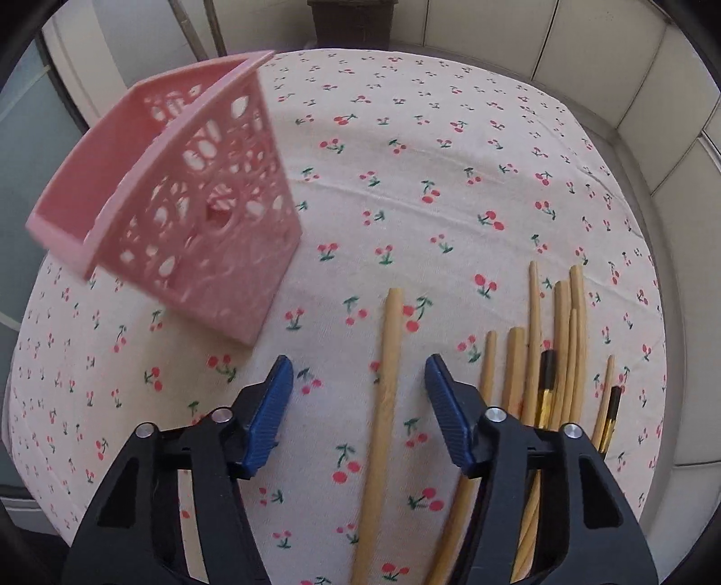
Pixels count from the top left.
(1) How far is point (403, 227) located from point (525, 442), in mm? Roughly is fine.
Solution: 123
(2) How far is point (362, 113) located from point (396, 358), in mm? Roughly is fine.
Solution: 181
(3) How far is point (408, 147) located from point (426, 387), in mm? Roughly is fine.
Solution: 152
